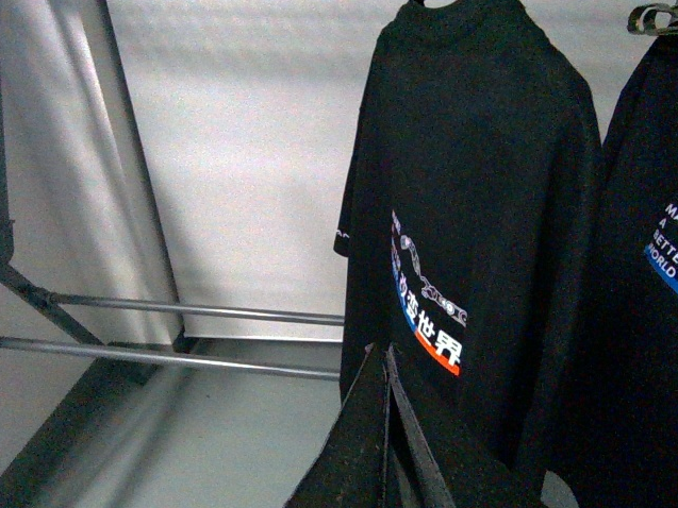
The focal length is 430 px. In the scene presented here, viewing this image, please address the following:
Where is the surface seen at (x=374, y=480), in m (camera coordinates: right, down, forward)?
(0.005, 0.033, 0.062)

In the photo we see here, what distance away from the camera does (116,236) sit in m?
1.196

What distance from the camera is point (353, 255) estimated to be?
2.034 ft

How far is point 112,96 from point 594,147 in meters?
1.122

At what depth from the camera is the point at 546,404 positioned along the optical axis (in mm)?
258

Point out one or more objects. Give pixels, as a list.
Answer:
- hanging shirt [488,190]

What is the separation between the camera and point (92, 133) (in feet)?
3.461

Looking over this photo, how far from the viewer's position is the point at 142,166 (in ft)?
3.800

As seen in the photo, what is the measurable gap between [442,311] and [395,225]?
147 mm

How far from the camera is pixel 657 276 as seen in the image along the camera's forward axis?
0.478 meters

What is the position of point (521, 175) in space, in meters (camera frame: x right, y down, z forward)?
(0.097, -0.042, 0.226)

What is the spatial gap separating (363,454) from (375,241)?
1.737 feet

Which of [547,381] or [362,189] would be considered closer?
[547,381]

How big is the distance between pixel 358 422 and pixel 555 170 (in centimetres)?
19.2

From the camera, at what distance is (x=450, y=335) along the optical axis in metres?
0.357

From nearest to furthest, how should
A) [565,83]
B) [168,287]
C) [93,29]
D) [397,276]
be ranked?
[565,83]
[397,276]
[93,29]
[168,287]

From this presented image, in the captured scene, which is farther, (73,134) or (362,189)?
(73,134)

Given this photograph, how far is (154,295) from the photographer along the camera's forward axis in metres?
1.287
